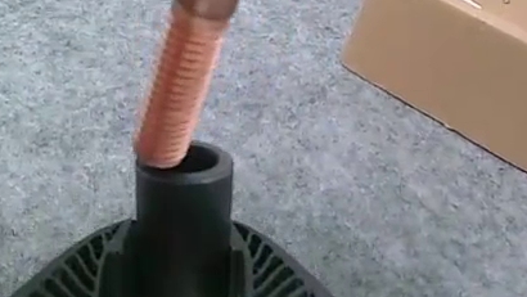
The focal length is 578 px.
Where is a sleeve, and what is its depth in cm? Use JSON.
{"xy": [183, 240], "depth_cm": 11.6}
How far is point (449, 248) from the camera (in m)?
0.26
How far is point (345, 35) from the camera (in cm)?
34.3
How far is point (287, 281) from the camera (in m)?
0.11
